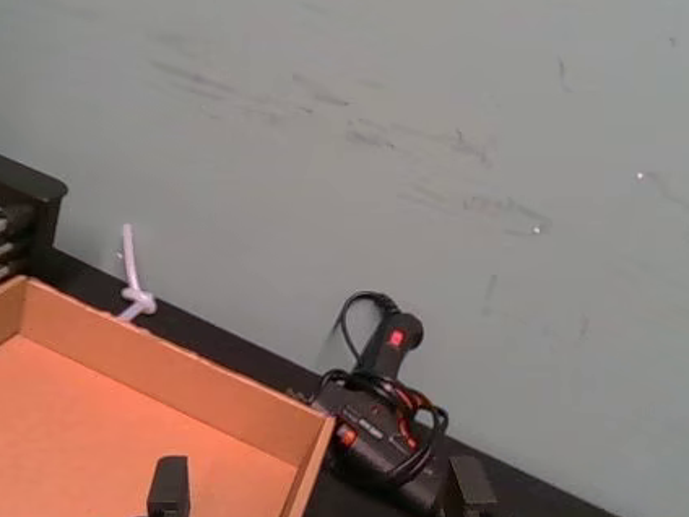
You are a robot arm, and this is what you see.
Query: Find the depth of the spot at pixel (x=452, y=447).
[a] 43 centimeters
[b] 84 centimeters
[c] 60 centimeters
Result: a
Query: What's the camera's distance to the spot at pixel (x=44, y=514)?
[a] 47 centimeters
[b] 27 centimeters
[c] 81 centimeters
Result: b
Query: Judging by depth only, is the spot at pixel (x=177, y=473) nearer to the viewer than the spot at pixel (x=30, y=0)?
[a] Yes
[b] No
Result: a
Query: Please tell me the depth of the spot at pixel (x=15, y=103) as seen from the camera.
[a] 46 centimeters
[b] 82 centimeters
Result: a
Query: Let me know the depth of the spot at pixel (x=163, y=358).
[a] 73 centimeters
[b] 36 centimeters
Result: b
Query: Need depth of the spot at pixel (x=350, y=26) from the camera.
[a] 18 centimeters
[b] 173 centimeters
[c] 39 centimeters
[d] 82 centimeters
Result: c
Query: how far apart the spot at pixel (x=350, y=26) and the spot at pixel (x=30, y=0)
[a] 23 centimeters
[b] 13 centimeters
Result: a
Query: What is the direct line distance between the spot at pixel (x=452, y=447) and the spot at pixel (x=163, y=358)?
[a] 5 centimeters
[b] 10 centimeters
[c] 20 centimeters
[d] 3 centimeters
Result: c
